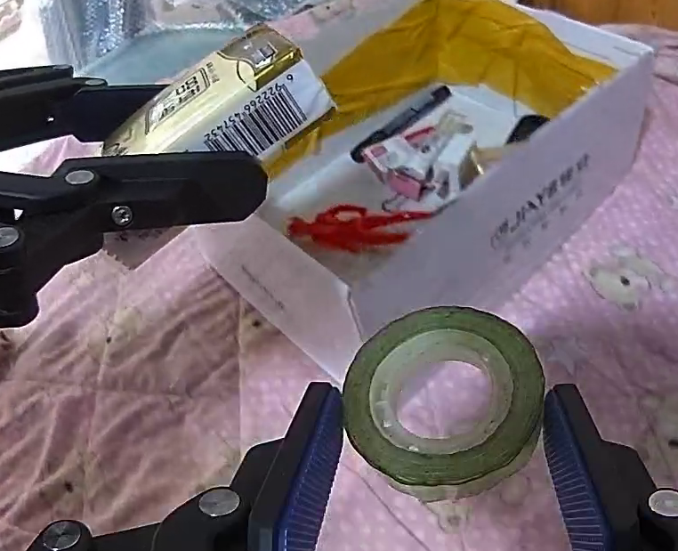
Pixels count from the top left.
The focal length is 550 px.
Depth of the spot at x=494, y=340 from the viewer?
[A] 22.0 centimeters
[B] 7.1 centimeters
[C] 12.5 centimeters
C
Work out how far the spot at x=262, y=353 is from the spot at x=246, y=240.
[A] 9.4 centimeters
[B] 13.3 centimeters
A
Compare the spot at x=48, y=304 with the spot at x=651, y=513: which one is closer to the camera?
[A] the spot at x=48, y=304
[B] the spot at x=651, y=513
B
